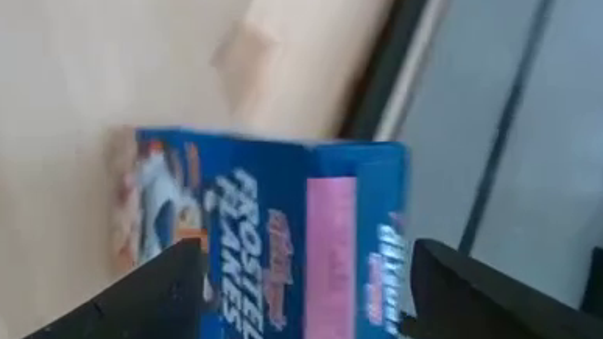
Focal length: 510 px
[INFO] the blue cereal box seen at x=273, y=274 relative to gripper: 0.8 cm to the left, then 0.9 cm down, then 0.9 cm forward
